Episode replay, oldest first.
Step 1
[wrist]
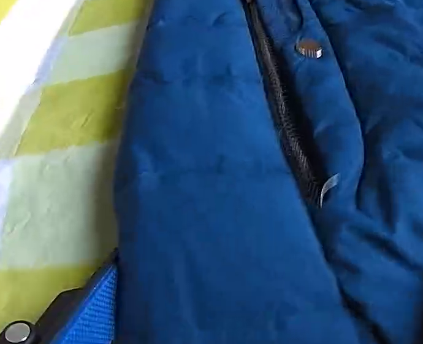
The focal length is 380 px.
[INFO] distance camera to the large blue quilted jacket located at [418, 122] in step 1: 125mm.
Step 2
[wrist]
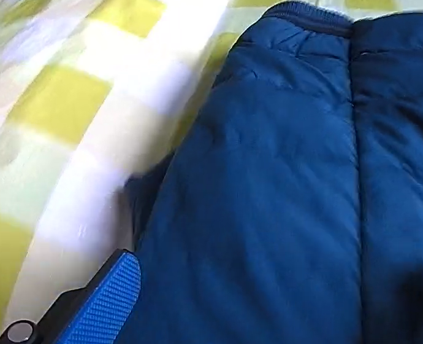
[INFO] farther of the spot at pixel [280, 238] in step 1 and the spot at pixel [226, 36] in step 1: The spot at pixel [226, 36] in step 1.
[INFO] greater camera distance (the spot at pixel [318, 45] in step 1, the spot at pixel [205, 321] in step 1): The spot at pixel [318, 45] in step 1.
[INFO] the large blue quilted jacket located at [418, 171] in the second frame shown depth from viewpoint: 138mm.
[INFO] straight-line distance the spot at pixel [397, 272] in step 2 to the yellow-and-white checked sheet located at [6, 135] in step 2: 228mm.
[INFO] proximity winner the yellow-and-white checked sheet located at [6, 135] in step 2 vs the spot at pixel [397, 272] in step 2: The spot at pixel [397, 272] in step 2.
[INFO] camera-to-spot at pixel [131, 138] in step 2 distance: 237mm.
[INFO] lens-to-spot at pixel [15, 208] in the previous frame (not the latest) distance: 153mm.
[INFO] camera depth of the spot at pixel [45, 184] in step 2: 202mm.
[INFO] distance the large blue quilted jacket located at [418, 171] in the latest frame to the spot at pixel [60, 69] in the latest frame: 235mm.
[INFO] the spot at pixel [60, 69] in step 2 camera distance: 249mm.
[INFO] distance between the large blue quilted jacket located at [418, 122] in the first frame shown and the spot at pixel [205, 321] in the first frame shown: 102mm.
